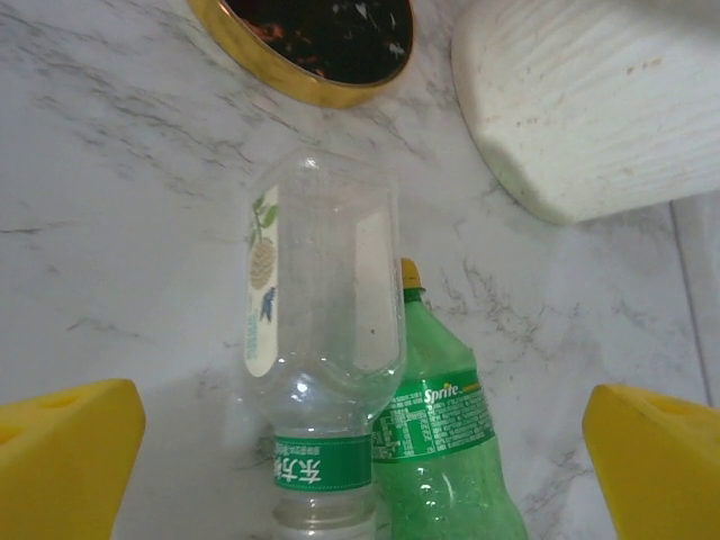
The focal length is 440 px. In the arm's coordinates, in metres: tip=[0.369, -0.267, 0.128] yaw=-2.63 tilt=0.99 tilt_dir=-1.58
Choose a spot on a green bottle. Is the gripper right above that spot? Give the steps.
Green bottle: pixel (435, 450)
Where the gripper would land: (197, 401)
Offset right in the picture ≈ 0.086 m
Offset up in the picture ≈ -0.018 m
Picture right, in the arm's axes = (cos(yaw), sin(yaw)) = (cos(-2.63), sin(-2.63)) = (-0.872, -0.490)
Picture up, in the arm's axes = (-sin(yaw), cos(yaw)) = (0.490, -0.872)
Move = offset right × picture right + offset up × picture up = 0.086 × (-0.872, -0.490) + (-0.018) × (0.490, -0.872) = (-0.084, -0.026) m
Goal = tip + move = (0.369, -0.267) + (-0.084, -0.026) = (0.285, -0.293) m
Distance to move = √((-0.084)² + (-0.026)²) = 0.088 m
Lined up (within 0.02 m)? 0.088 ≥ 0.02, so no
